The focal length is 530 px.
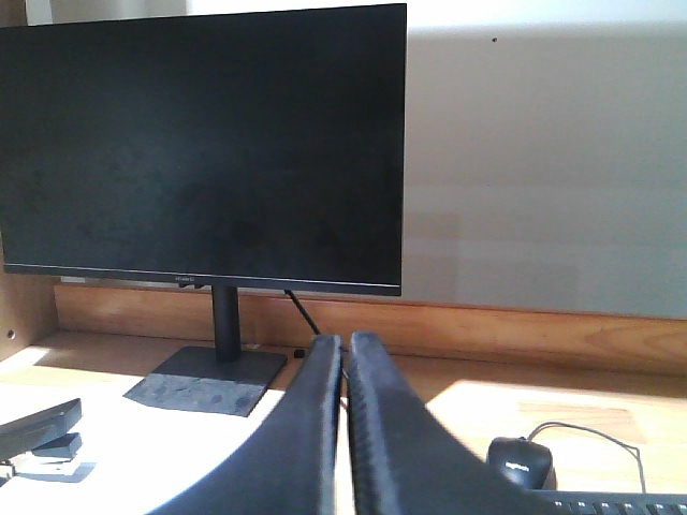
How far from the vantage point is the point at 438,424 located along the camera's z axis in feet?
0.264

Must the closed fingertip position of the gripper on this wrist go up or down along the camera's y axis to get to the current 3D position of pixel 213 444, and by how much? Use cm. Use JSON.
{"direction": "down", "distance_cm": 18.5}

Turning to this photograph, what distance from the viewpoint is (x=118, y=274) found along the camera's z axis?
69.8cm

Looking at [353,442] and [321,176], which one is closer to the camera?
[353,442]

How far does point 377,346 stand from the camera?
10.9cm

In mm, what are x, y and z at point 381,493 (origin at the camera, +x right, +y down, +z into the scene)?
(5, 30, 65)

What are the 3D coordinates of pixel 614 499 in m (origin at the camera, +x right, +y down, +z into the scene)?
(0.230, 0.217, 0.452)

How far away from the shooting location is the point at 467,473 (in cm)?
6.8

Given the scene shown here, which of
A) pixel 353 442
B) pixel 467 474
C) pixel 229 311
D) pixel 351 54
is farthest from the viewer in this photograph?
pixel 229 311

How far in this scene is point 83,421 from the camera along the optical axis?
24.83 inches

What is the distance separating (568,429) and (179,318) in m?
0.589

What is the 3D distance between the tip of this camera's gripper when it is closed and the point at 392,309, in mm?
682

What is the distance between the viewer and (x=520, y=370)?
74.9 centimetres

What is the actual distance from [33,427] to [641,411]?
0.663 meters

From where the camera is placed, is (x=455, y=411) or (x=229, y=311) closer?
(x=455, y=411)

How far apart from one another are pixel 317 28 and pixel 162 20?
0.587 feet

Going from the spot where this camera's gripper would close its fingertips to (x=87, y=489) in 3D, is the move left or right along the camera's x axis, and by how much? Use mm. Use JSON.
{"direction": "left", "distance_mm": 238}

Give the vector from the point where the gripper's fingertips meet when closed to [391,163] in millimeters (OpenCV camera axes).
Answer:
(53, -116, 457)

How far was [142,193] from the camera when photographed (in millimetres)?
662

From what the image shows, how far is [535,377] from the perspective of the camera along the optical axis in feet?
2.386

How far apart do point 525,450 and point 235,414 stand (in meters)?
0.322

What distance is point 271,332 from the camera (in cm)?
83.5

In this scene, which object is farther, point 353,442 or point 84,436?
point 84,436

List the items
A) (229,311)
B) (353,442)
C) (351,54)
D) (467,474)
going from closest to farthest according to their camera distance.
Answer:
(467,474), (353,442), (351,54), (229,311)

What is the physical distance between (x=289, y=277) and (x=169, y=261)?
0.163m

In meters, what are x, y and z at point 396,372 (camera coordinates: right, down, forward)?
(0.010, 0.024, 0.099)

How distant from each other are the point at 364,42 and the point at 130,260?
401mm
